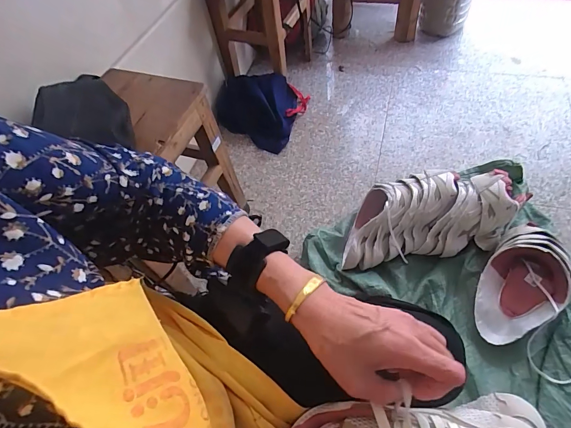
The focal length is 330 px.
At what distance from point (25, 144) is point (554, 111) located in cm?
153.4

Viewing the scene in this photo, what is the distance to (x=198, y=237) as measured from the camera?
322mm

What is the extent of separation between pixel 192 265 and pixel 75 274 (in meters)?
0.106

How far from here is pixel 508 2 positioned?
79.27 inches

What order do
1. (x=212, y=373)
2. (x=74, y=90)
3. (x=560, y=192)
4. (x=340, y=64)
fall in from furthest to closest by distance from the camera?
(x=340, y=64)
(x=560, y=192)
(x=74, y=90)
(x=212, y=373)

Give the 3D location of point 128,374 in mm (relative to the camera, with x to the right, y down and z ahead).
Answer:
(-108, 111, 239)

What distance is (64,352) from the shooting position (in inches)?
8.41

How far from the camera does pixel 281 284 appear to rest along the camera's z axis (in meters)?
0.291

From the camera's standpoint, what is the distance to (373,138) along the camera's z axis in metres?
1.187

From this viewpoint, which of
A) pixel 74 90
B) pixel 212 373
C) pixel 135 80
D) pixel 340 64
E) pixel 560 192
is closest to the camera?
pixel 212 373

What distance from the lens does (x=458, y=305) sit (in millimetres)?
763

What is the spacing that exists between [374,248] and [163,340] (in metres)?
0.616

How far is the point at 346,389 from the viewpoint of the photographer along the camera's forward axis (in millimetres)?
273

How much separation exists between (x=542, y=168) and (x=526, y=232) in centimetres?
38.0

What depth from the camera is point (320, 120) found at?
1.296 metres

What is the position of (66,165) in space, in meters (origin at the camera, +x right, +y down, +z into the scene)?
(-0.165, -0.037, 0.266)

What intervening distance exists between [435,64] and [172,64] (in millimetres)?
1256

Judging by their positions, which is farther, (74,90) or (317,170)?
(317,170)

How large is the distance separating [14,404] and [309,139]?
1.135m

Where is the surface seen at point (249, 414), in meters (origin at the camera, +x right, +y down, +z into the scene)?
(-0.033, 0.188, 0.313)

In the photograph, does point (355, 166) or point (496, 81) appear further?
point (496, 81)

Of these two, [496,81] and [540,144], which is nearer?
[540,144]

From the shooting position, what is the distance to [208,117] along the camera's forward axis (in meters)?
0.710
